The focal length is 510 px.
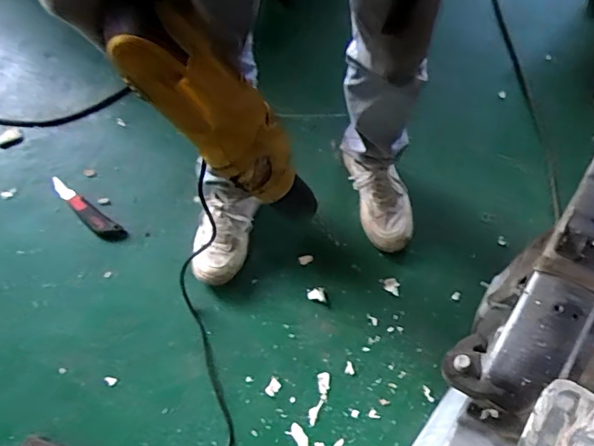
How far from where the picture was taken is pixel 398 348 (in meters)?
0.97

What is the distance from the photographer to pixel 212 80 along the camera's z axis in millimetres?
364

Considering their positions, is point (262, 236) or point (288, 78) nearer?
point (262, 236)

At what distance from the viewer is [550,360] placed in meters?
0.47

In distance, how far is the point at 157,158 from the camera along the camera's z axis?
1159mm

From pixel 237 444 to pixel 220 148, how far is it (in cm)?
71.5

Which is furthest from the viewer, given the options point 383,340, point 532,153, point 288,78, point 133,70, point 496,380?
point 288,78

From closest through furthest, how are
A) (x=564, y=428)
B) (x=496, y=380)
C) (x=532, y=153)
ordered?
(x=564, y=428)
(x=496, y=380)
(x=532, y=153)

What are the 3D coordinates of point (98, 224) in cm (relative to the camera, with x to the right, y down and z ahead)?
(-42.0, 0.5, 111.9)

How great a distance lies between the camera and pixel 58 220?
1146 mm

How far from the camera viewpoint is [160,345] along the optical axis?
1.02 meters

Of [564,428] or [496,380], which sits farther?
[496,380]

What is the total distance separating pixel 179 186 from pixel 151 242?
0.441ft

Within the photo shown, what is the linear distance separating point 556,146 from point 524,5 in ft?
1.37

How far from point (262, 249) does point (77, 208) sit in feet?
1.38

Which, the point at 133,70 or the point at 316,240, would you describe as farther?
the point at 316,240

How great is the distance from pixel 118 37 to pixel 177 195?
81.0 centimetres

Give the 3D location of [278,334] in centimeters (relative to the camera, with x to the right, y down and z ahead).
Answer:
(-3.6, 22.3, 100.7)

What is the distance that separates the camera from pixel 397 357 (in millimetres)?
965

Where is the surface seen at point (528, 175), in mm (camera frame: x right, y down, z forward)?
(527, -108, 1127)

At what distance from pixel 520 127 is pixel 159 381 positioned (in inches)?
38.51

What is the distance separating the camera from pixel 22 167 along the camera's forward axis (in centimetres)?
124.9

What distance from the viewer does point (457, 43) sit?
125.3 cm
